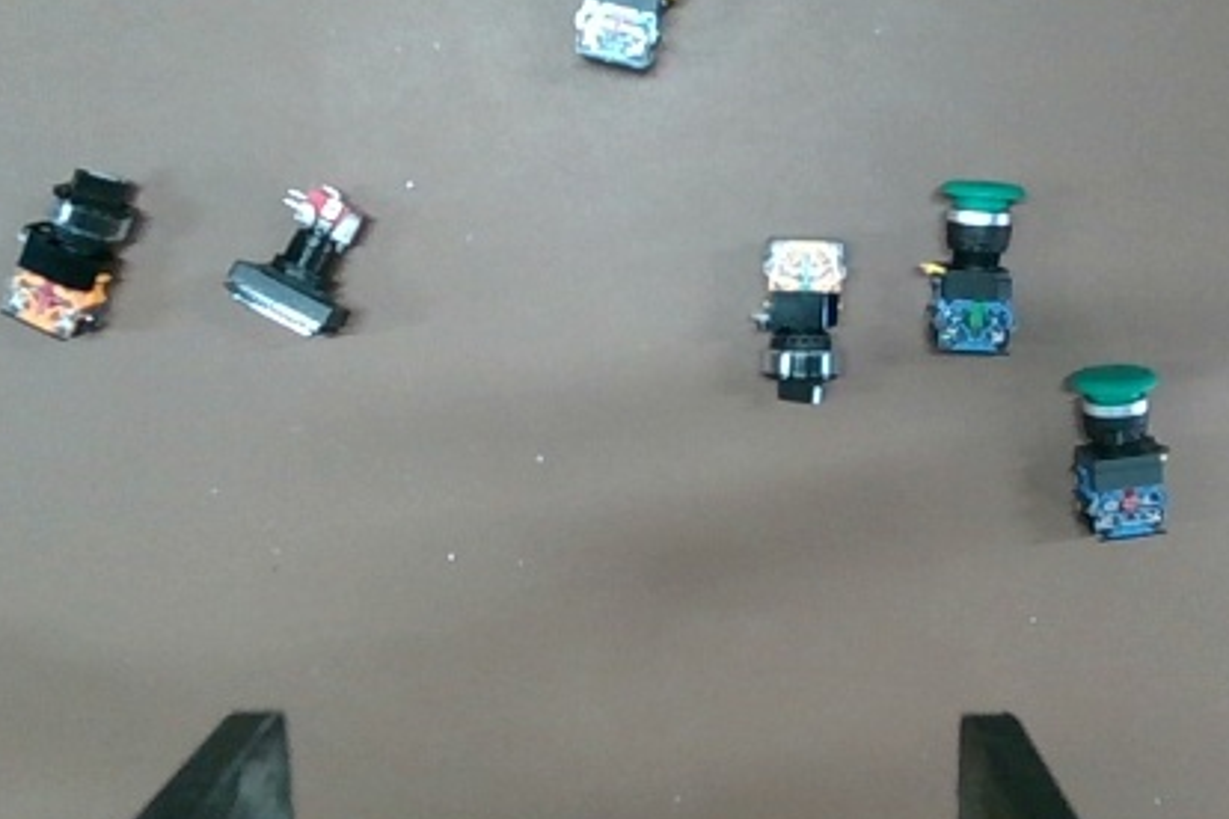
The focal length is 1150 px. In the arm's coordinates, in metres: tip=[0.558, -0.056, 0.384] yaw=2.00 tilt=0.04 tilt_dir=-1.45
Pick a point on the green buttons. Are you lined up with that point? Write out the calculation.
Green buttons: pixel (978, 265)
Where the gripper would land: (686, 381)
Gap right in the picture ≈ 0.136 m
Gap up in the picture ≈ 0.054 m
Picture right, in the arm's axes = (cos(yaw), sin(yaw)) = (cos(2.00), sin(2.00)) = (-0.416, 0.909)
Picture up, in the arm's axes = (-sin(yaw), cos(yaw)) = (-0.909, -0.416)
Move = gap right × picture right + gap up × picture up = 0.136 × (-0.416, 0.909) + 0.054 × (-0.909, -0.416) = (-0.106, 0.101) m
Target = tip + move = (0.558, -0.056) + (-0.106, 0.101) = (0.452, 0.045) m
Length of the move = √((-0.106)² + 0.101²) = 0.146 m
Lined up (within 0.02 m)? 0.146 ≥ 0.02, so no
